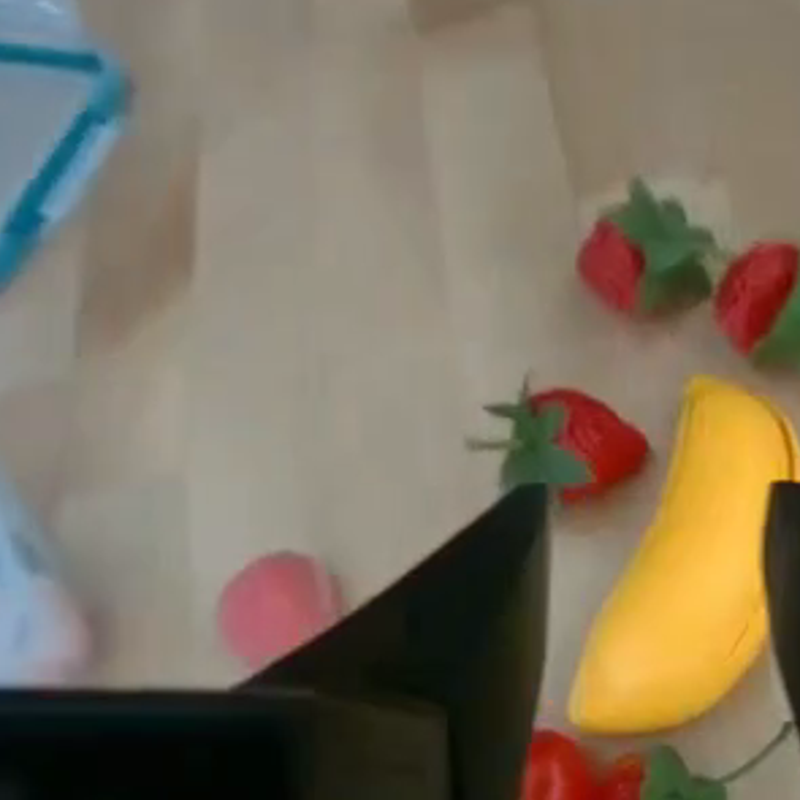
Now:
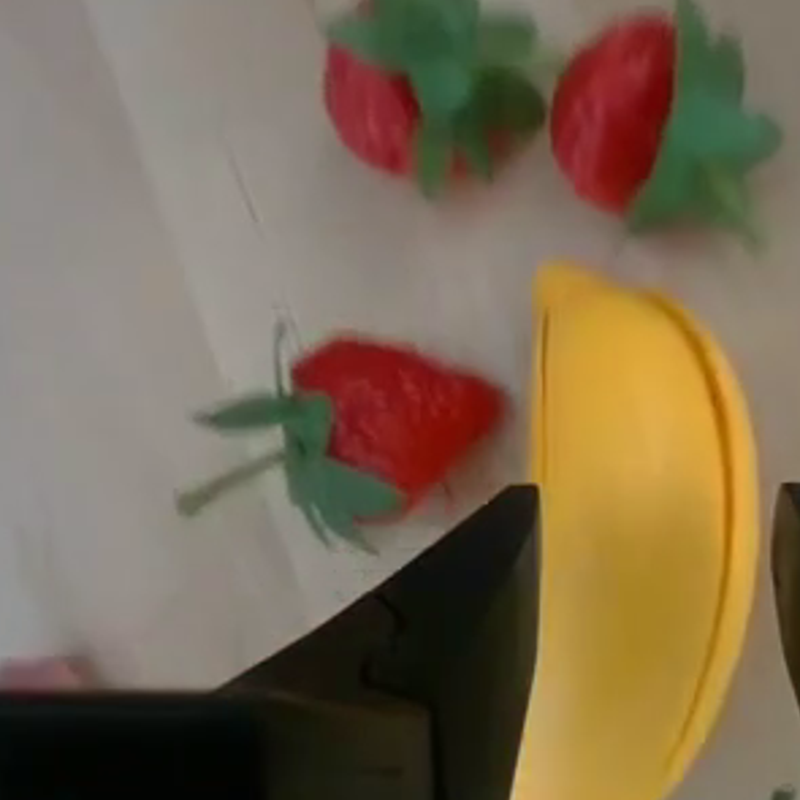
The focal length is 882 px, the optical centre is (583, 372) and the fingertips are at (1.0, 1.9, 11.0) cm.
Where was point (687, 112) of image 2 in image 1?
out of view
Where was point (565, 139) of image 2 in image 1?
[725, 300]
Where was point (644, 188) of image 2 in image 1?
[767, 335]
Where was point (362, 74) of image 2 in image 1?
[616, 240]
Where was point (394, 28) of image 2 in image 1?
[640, 220]
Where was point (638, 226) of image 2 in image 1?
[756, 364]
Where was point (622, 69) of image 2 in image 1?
[765, 267]
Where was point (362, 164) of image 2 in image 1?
[589, 298]
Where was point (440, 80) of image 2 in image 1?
[661, 252]
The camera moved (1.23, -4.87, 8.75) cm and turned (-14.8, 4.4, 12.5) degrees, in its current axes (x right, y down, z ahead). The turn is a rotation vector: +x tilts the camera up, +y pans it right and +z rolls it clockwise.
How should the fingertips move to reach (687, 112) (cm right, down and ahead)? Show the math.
Match in image 1: out of view, so can't triangulate
Estimated depth ≈ 13.1 cm
Right of the camera = (x - centre x) × depth / focal length = (687 - 583) × 13.1 / 882 = 1.5 cm
Down from the camera = (y - centre y) × depth / focal length = (112 - 372) × 13.1 / 882 = -3.9 cm
Offset = (right, down, depth) - fingertips = (1.5, -3.9, 13.1) - (1.0, 1.9, 11.0) = (0.5, -5.8, 2.1) cm
If I closed now, would that point be between the fingertips? no
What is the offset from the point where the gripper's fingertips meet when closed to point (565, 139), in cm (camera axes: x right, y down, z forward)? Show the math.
Match in image 1: (725, 300)
Lens distortion: small
Without the rotation = (725, 300) rotated by (14.8, -4.4, -12.5) degrees = (617, 40)
Disparity in y = 40 - 139 = -99 px
Pixels from centre = 40 - 372 = -332 px
Depth = (focal length × move down - pixels from centre × move ahead) / disparity = (882 × (-4.87) - (-332) × 8.75) / (-99) = (-4295.34 - (-2905)) / (-99) = -1390.34 / (-99) = 14.0 cm
Right of the camera = (x - centre x) × depth / focal length = (565 - 583) × 14.0 / 882 = -0.3 cm
Down from the camera = (y - centre y) × depth / focal length = (139 - 372) × 14.0 / 882 = -3.7 cm
Offset = (right, down, depth) - fingertips = (-0.3, -3.7, 14.0) - (1.0, 1.9, 11.0) = (-1.3, -5.6, 3.0) cm
If I closed now, would that point be between the fingertips? no
